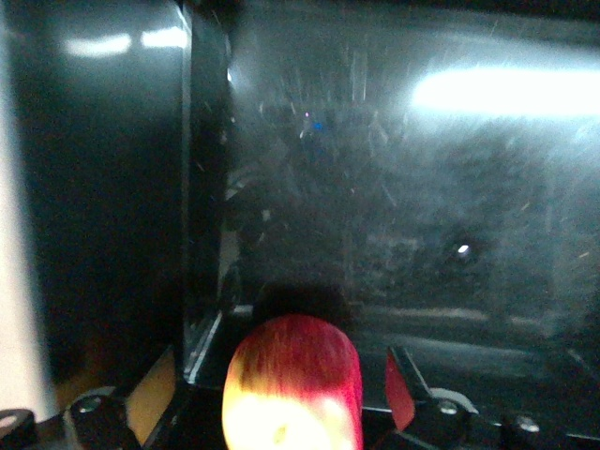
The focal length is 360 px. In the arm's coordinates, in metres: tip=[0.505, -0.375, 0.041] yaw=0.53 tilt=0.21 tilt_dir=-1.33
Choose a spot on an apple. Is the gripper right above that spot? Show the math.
Apple: at (292, 393)
Where the gripper would land: (280, 366)
Gap right in the image: about 0.006 m
Gap up in the image: about -0.007 m
Image right, in the arm's axes = (cos(yaw), sin(yaw)) = (cos(0.53), sin(0.53)) = (0.863, 0.506)
Image up, in the arm's axes = (-sin(yaw), cos(yaw)) = (-0.506, 0.863)
Move = gap right * image right + gap up * image up = 0.006 * (0.863, 0.506) + (-0.007) * (-0.506, 0.863) = (0.009, -0.003) m
Target = tip + move = (0.505, -0.375) + (0.009, -0.003) = (0.514, -0.378) m
Length of the move = sqrt(0.009^2 + (-0.003)^2) = 0.009 m
Lined up (within 0.02 m)? 0.009 < 0.02, so yes
